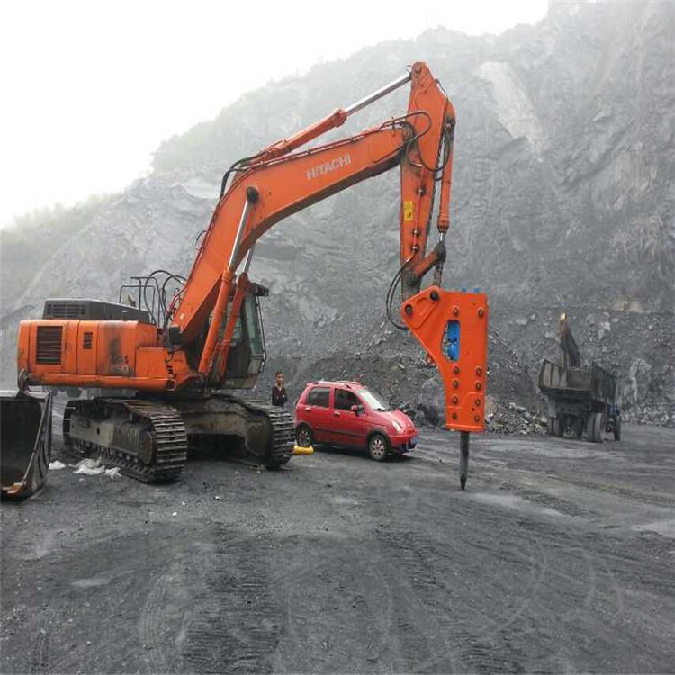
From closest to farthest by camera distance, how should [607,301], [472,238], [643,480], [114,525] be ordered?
[114,525]
[643,480]
[607,301]
[472,238]

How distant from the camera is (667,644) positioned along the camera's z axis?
4.32 meters

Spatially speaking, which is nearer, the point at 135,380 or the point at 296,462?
the point at 135,380

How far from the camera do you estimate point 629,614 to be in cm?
486

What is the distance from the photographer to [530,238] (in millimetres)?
36406

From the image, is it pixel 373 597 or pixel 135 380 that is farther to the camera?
pixel 135 380

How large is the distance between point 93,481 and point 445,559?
578cm

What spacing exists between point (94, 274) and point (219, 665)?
128ft

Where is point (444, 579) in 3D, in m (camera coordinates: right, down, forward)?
(0.94, 2.12, 5.43)

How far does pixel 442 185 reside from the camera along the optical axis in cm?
853

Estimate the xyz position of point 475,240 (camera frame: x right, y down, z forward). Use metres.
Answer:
(8.40, -5.89, 37.59)

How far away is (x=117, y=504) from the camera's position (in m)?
7.86

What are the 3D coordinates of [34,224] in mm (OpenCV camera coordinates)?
(-24888, -9282, 50781)

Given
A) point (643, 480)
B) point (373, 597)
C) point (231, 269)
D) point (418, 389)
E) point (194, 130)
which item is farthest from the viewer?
point (194, 130)

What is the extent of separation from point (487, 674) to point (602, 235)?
34541 millimetres

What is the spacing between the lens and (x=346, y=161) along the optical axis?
9.27 metres

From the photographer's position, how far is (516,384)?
74.7 ft

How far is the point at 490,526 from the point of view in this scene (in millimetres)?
7246

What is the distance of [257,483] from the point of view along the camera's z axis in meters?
9.38

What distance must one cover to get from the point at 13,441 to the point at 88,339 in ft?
7.64

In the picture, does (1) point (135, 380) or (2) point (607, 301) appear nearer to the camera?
(1) point (135, 380)

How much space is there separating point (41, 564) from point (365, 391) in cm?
884

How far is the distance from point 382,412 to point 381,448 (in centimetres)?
78
